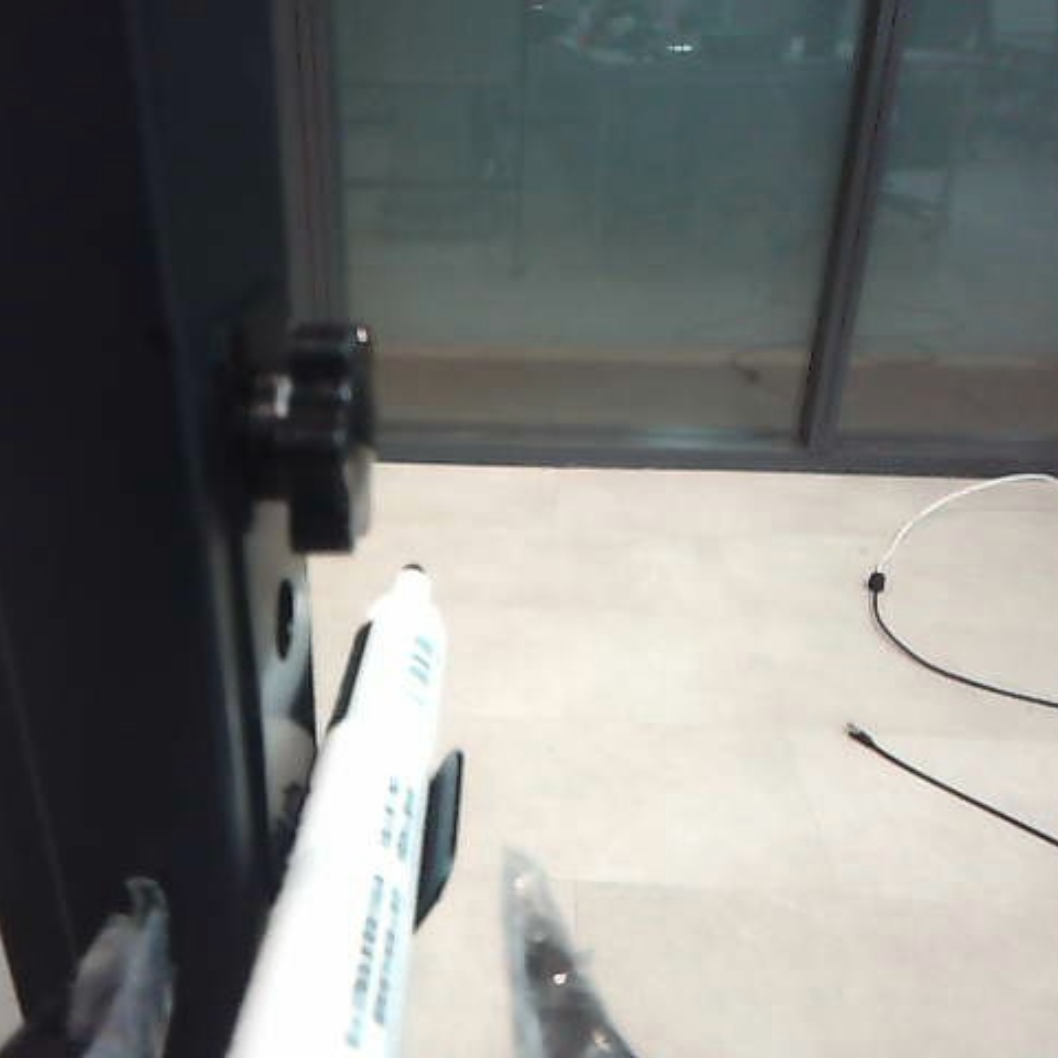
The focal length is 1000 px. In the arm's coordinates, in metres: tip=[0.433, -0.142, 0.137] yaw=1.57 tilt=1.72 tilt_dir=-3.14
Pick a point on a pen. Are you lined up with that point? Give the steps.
Pen: at (362, 858)
Where the gripper would land if lowered straight down: (338, 924)
Gap right in the picture ≈ 0.001 m
Gap up in the picture ≈ 0.009 m
Picture right, in the arm's axes = (cos(yaw), sin(yaw)) = (cos(1.57), sin(1.57)) = (0.001, 1.000)
Picture up, in the arm's axes = (-sin(yaw), cos(yaw)) = (-1.000, 0.001)
Move = gap right * picture right + gap up * picture up = 0.001 * (0.001, 1.000) + 0.009 * (-1.000, 0.001) = (-0.009, 0.001) m
New position = tip + move = (0.433, -0.142) + (-0.009, 0.001) = (0.424, -0.141) m
Distance to move = sqrt((-0.009)^2 + 0.001^2) = 0.009 m
Lined up (within 0.02 m)? 0.009 < 0.02, so yes
